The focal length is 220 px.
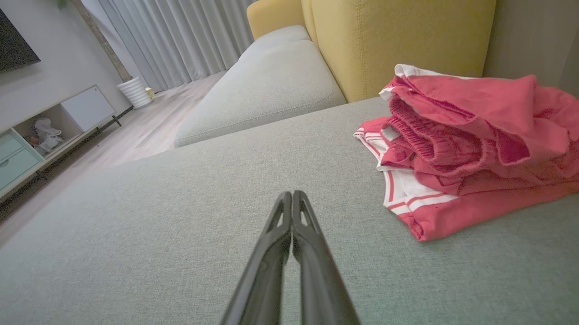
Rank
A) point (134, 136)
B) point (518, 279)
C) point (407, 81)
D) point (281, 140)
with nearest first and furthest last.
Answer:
point (518, 279) → point (407, 81) → point (281, 140) → point (134, 136)

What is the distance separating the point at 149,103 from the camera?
10.562 feet

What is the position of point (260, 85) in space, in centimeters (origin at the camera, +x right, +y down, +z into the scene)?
(-9.9, -32.4, 75.2)

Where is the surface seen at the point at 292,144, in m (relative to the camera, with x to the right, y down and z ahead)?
(0.004, -0.058, 0.358)

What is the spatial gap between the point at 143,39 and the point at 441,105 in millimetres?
4475

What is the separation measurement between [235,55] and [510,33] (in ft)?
12.138

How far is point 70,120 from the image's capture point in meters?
2.078

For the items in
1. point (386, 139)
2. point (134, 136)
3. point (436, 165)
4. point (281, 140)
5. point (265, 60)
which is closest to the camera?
point (436, 165)

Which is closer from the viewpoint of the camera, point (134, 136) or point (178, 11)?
point (134, 136)

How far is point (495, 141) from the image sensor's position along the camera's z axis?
0.154 meters

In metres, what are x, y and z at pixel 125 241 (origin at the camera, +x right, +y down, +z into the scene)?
(-0.220, 0.082, 0.294)

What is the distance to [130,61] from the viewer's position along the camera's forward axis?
11.232 feet

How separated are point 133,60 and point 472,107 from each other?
184.12 inches

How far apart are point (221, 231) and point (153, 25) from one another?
4.275 m

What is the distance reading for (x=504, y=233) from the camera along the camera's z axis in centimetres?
17.6

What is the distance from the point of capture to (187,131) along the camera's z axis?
694 millimetres

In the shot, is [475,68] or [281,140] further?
[475,68]

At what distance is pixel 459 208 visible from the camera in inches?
7.40

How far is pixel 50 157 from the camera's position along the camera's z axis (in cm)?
181.3

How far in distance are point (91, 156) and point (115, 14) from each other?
8.431 feet

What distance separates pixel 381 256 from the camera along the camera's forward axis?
0.191 meters

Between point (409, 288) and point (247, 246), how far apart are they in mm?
152

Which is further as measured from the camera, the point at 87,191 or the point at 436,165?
the point at 87,191
